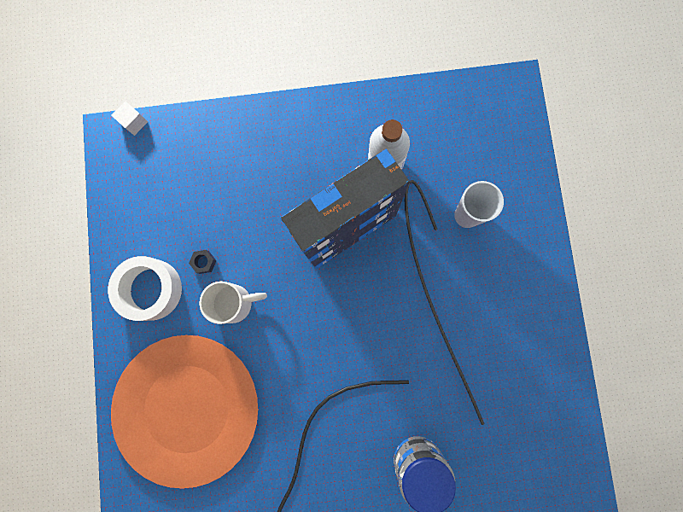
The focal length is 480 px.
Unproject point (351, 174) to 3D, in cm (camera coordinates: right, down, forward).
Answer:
(1.3, -11.1, 65.6)

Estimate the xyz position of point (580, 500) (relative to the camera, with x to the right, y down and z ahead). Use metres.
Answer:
(0.400, 0.410, 0.807)

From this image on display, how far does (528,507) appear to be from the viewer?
0.81 meters

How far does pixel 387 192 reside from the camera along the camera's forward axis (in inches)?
25.65

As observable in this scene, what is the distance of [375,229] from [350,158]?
143 millimetres

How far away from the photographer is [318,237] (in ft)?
2.12

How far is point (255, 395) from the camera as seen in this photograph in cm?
83.0

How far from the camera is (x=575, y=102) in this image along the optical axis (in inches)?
70.04

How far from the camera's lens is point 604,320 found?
1.68 metres

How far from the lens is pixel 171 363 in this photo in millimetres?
848

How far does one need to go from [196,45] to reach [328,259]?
1.39m

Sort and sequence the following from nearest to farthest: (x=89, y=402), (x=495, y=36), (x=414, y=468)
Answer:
1. (x=414, y=468)
2. (x=89, y=402)
3. (x=495, y=36)

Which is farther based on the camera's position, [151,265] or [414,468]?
[151,265]

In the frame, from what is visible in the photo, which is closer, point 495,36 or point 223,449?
point 223,449

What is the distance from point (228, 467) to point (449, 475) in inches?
14.59

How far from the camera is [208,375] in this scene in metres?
0.85

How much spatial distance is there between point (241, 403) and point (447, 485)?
1.191ft
